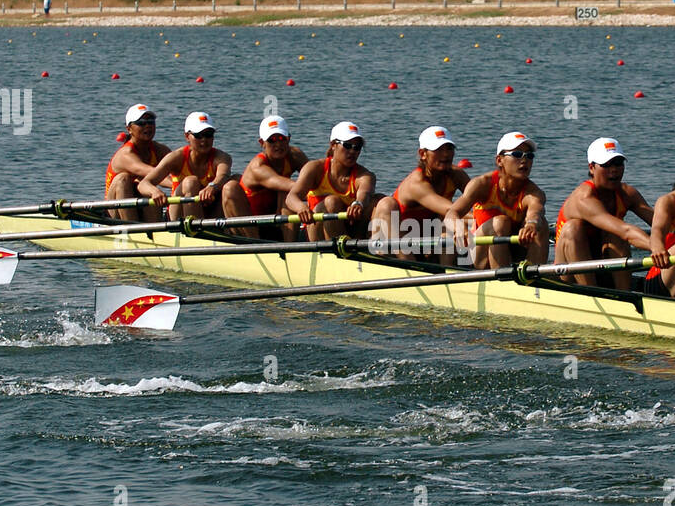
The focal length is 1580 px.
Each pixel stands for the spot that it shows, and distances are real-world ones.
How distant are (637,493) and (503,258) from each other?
5739 millimetres

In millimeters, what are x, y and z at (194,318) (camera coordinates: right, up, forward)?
(-1661, -764, 18510)

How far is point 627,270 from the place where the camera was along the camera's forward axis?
15.4 meters

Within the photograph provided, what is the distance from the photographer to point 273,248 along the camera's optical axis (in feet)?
59.2

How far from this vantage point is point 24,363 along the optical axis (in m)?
16.0

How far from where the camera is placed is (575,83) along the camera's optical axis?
5069 centimetres

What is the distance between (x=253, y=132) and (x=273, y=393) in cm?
2514

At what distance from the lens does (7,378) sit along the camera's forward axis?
604 inches

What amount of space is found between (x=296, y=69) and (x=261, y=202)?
41466 mm

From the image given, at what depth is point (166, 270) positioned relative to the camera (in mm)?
20978

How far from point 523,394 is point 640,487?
114 inches

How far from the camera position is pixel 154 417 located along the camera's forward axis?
13.8 meters

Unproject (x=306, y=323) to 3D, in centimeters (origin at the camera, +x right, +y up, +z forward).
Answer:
(-35, -80, 1794)

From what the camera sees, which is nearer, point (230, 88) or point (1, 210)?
point (1, 210)

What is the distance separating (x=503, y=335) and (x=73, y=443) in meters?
5.29

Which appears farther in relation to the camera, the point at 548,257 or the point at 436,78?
the point at 436,78

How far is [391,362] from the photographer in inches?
615

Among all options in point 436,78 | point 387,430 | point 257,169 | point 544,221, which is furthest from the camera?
point 436,78

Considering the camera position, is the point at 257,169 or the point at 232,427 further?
the point at 257,169

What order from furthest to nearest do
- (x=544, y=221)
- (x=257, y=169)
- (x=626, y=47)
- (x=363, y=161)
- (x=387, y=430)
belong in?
1. (x=626, y=47)
2. (x=363, y=161)
3. (x=257, y=169)
4. (x=544, y=221)
5. (x=387, y=430)

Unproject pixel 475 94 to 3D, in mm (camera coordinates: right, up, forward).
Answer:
(4132, 4746, 47296)

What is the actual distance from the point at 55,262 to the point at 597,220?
967 centimetres

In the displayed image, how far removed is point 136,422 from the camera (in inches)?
536
